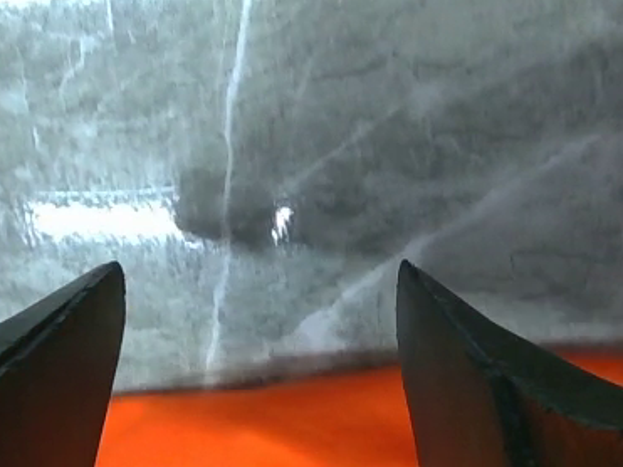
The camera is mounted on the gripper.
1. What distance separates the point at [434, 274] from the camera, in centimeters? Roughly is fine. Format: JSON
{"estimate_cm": 16}
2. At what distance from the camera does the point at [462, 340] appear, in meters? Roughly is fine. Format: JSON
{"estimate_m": 0.10}
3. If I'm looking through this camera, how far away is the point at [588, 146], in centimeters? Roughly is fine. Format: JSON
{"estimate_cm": 14}
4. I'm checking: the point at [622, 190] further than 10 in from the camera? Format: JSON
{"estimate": false}
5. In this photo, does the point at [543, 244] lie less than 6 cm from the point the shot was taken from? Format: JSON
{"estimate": false}
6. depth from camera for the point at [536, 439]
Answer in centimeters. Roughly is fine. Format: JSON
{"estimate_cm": 7}
